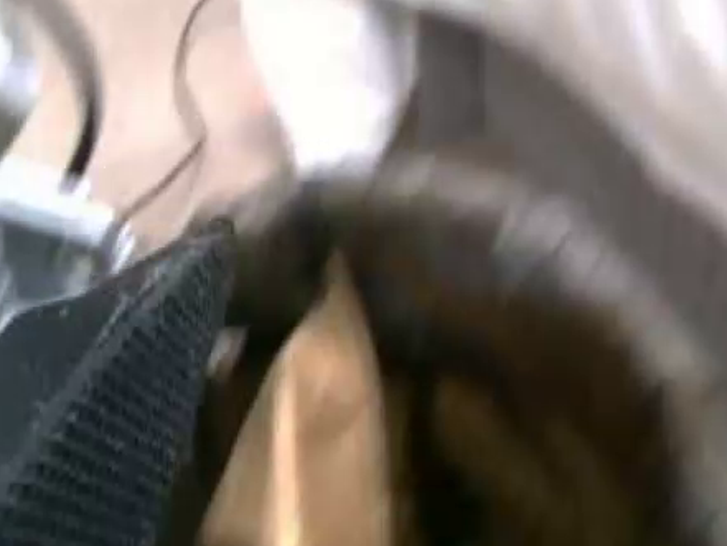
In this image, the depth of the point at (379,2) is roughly 108 cm.
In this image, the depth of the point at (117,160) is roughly 126 cm.
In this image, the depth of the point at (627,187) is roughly 93 cm.
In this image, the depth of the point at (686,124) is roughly 63 cm.
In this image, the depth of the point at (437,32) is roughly 110 cm.
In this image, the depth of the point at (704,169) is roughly 63 cm.
